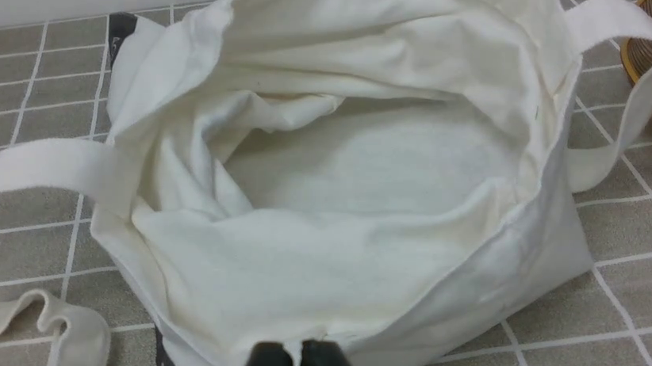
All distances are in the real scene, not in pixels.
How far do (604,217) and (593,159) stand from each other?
29mm

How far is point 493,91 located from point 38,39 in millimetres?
362

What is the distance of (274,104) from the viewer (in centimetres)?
36.2

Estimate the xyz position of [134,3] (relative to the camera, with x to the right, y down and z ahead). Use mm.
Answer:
(-150, -140, 560)

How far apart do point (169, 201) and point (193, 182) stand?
0.043 feet

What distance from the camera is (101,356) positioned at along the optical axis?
0.299m

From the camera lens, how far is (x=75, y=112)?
45.9 cm

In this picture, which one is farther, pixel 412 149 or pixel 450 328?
pixel 412 149

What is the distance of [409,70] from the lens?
14.12 inches

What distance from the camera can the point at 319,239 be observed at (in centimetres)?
27.3

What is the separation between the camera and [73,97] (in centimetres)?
47.5

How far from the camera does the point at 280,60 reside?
35.2cm

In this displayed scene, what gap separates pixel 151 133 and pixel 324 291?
0.105 m

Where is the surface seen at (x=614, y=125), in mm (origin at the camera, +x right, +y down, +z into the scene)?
(159, -31, 412)

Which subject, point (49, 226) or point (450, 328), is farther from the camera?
point (49, 226)

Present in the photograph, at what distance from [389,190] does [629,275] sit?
0.114 m

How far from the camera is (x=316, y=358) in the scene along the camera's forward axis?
105 mm

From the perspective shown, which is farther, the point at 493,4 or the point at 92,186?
the point at 493,4

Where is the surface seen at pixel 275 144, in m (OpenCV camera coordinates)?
(-0.028, -0.021, 0.391)

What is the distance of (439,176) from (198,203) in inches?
5.07

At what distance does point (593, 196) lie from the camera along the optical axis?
14.44 inches
